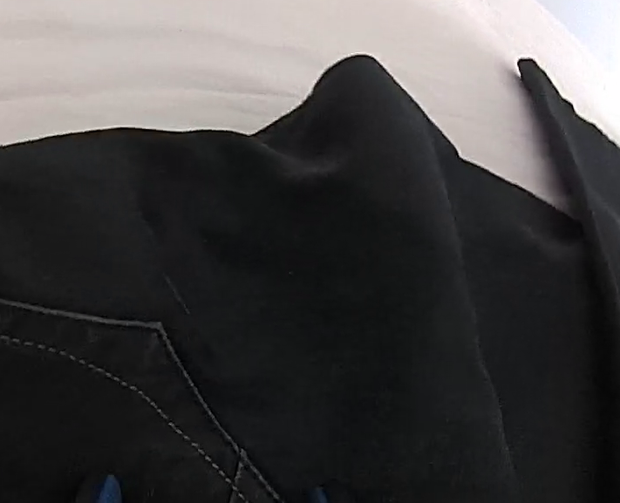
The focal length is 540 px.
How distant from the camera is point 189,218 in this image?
0.157m

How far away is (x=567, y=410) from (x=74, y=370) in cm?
18.9

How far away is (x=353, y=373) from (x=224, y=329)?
0.128 feet

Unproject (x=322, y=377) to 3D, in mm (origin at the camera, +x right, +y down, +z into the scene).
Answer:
(4, 35, 148)

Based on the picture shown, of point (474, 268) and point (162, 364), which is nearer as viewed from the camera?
point (162, 364)

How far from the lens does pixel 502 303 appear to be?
21.1cm

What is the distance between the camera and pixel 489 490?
0.147 m

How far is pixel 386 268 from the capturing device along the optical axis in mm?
164

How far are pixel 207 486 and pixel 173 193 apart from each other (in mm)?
86

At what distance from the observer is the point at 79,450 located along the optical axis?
0.350 ft

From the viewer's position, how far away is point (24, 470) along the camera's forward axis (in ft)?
0.323

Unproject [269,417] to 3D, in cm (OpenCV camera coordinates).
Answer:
(-1.0, 4.3, 13.5)

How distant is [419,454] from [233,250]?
0.081 meters

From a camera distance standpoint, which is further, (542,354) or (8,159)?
(542,354)

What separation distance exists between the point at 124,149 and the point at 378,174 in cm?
8.1

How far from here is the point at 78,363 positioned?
118 mm

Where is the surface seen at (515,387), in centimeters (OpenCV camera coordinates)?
(8.2, 4.9, 19.3)

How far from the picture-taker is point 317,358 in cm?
15.0

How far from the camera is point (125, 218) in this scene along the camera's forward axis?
14.3 centimetres

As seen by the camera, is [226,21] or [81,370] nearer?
[81,370]

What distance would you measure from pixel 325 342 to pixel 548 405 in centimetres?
10.9
